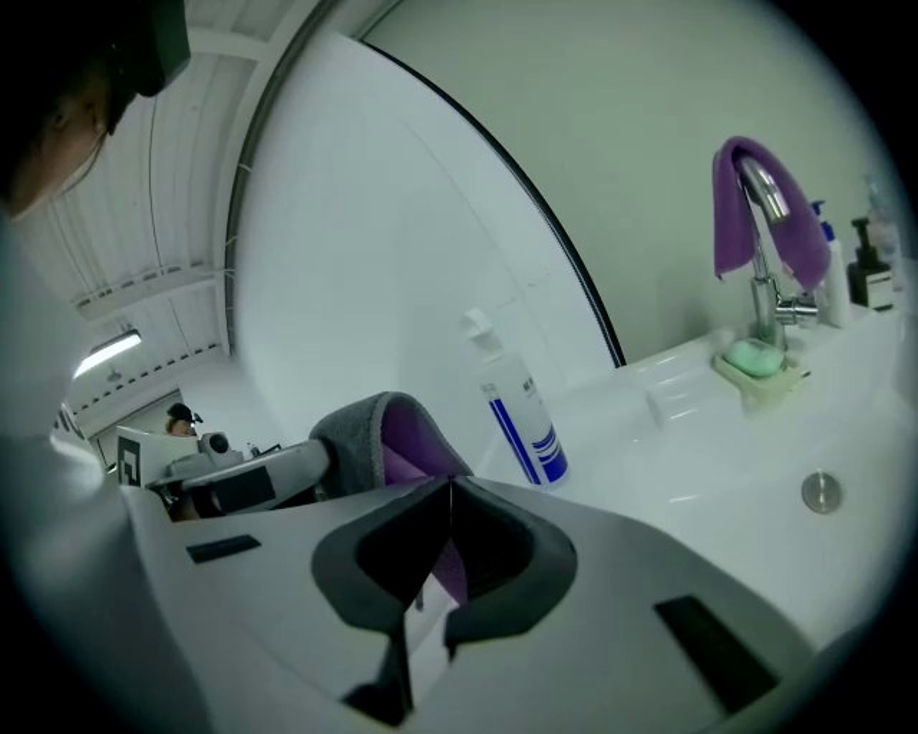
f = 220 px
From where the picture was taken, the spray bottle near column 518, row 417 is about 22.9 centimetres away.
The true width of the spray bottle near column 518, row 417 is 5.6 centimetres.
